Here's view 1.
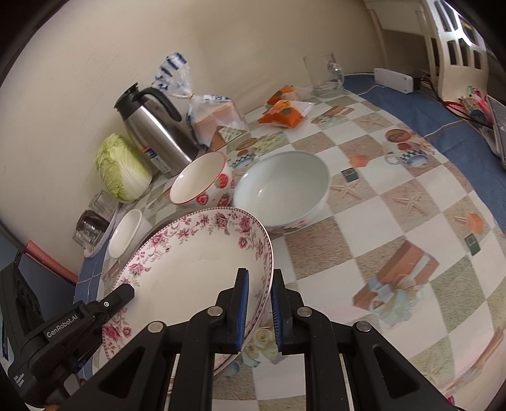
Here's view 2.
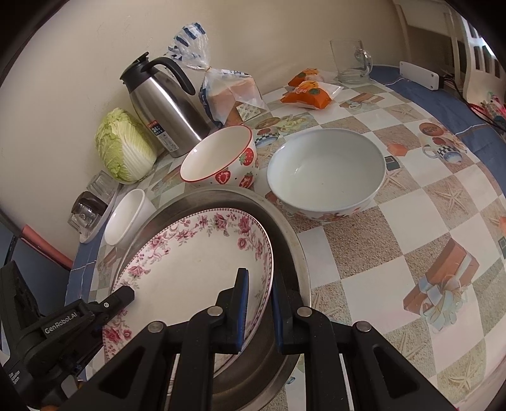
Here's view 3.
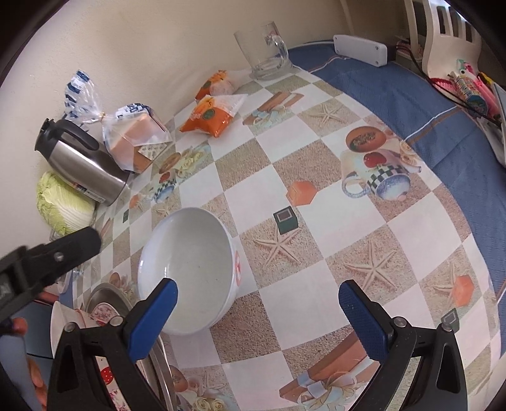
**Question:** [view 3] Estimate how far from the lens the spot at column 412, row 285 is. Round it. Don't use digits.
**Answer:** Twelve centimetres.

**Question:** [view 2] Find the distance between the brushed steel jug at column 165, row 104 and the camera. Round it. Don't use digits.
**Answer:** Thirty-four centimetres.

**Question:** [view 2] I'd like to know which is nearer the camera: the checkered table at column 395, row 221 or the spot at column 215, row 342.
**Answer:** The spot at column 215, row 342.

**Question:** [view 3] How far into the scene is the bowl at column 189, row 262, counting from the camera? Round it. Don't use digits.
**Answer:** Nineteen centimetres.

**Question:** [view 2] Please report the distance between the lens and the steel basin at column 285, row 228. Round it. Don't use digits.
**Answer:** Fourteen centimetres.

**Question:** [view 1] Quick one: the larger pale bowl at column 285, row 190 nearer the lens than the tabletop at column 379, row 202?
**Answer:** No.

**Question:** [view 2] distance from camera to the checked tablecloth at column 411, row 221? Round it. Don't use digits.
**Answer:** Fifteen centimetres.

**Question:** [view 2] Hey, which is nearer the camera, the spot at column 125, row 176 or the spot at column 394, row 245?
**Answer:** The spot at column 394, row 245.

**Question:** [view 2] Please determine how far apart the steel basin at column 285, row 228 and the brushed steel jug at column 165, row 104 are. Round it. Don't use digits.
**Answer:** Forty centimetres.

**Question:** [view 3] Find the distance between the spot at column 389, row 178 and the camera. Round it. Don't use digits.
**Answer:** Sixteen centimetres.

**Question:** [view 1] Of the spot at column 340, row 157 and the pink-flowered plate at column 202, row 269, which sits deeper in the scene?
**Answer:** The spot at column 340, row 157.

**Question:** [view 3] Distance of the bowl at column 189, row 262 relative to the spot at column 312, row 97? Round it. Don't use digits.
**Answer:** Twenty-seven centimetres.

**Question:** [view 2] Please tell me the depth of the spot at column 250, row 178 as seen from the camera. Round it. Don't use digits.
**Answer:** Twenty-five centimetres.

